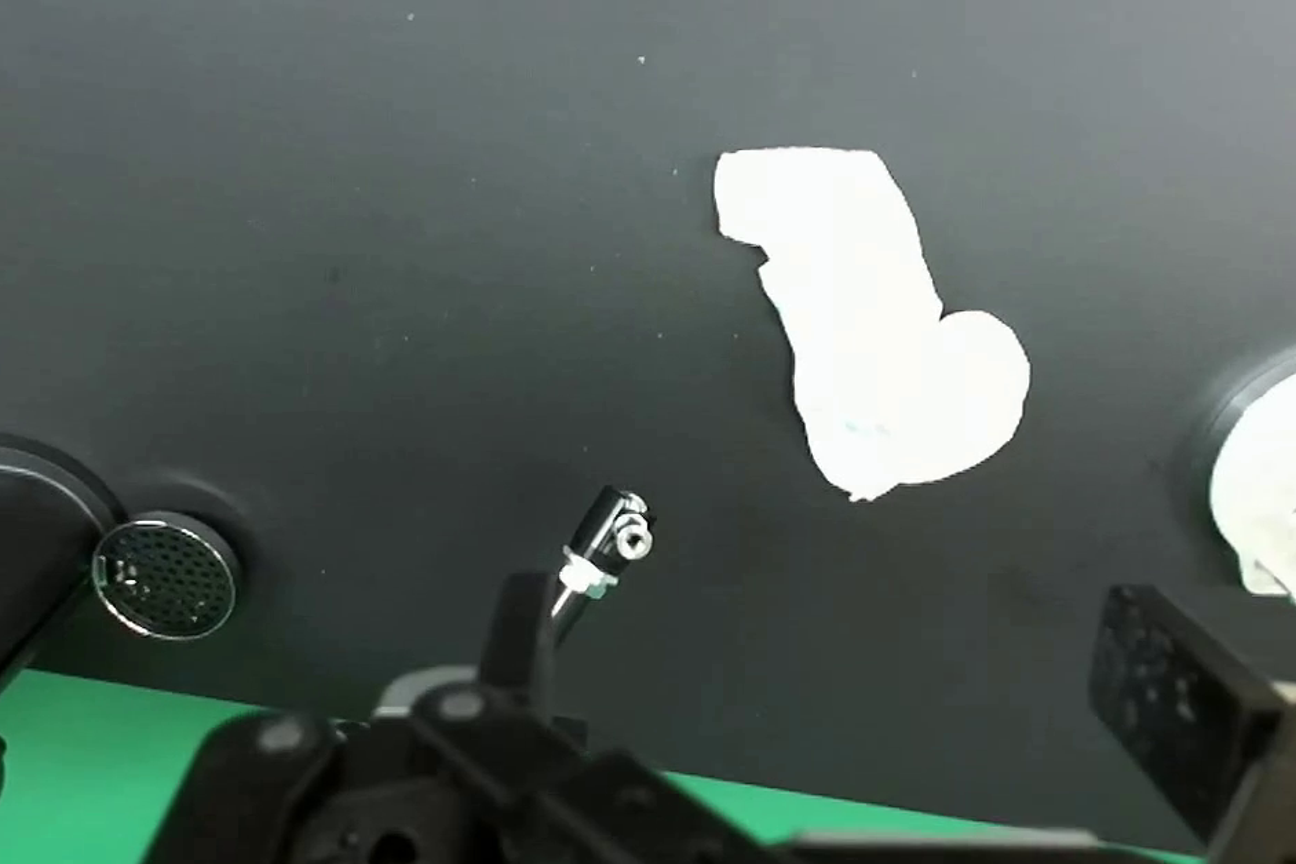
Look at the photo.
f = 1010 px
[INFO] the grate at (167, 572) physical width: 9.0 centimetres
